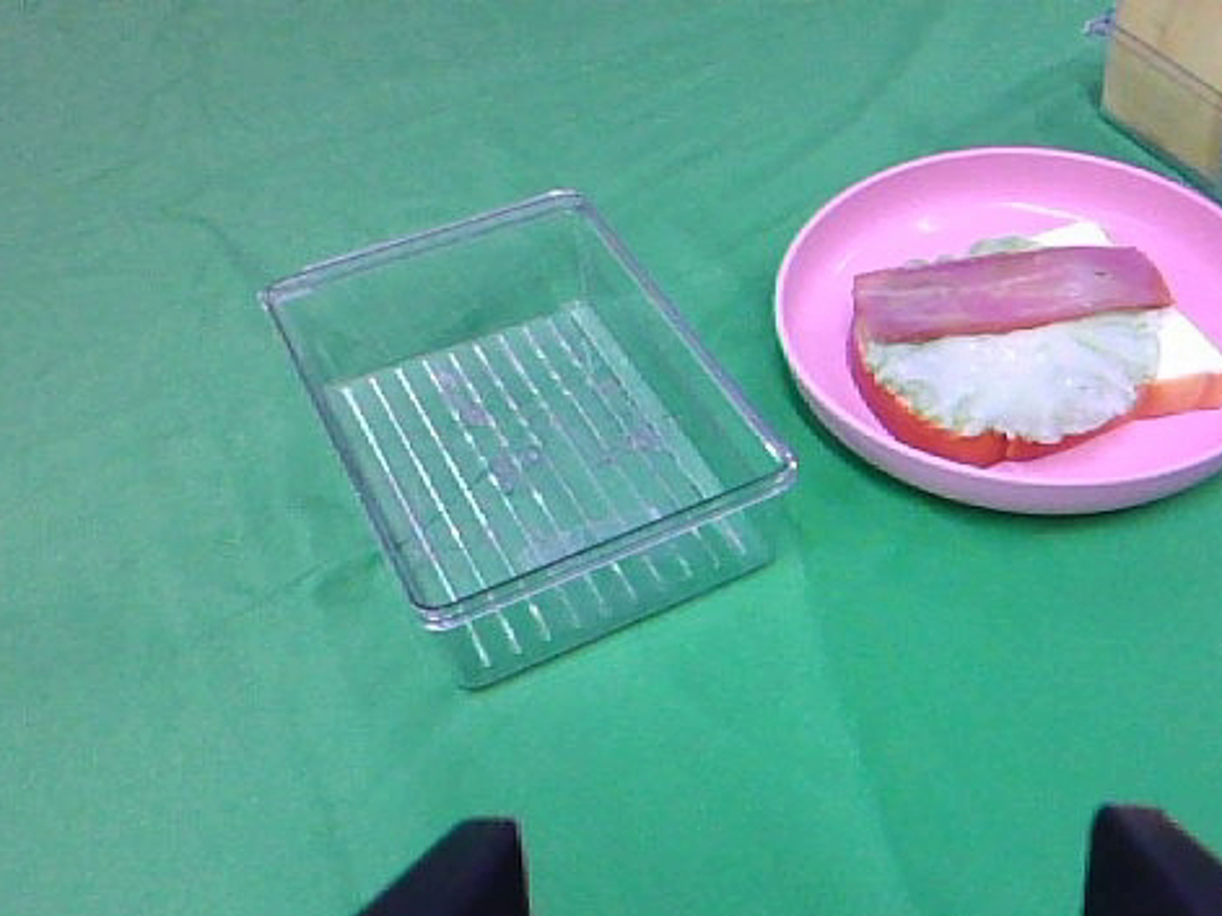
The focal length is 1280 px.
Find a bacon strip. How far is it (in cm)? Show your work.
Position in the image: (1002, 291)
Opposite edges: (857, 313), (1155, 269)
Size in the image = sqrt((1155 - 857)^2 + (313 - 269)^2) = 301 px
Physical size ≈ 12.4 cm
Distance from the camera = focal length * physical size / size in the image = 1280 * 12.4 / 301 = 52.7 cm
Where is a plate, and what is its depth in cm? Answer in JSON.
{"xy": [922, 208], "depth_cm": 57.5}
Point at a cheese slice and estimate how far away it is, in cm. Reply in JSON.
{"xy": [1171, 92], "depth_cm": 60.7}
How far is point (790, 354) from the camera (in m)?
0.49
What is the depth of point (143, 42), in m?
0.71
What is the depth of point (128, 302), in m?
0.56
